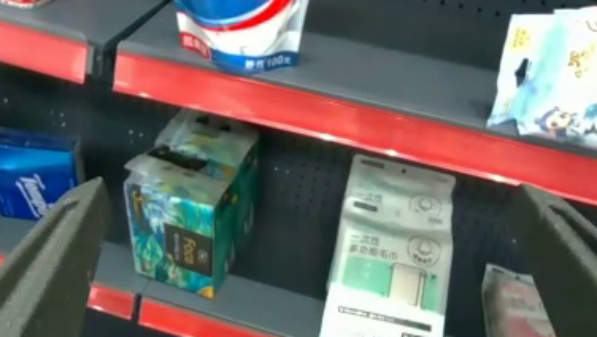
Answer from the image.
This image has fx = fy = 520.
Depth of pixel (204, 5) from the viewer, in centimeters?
~51.2 cm

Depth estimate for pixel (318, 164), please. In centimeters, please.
~90.9 cm

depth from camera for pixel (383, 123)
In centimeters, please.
~51.2 cm

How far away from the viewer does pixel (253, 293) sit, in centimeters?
~80.2 cm

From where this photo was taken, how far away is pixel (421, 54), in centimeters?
~62.6 cm

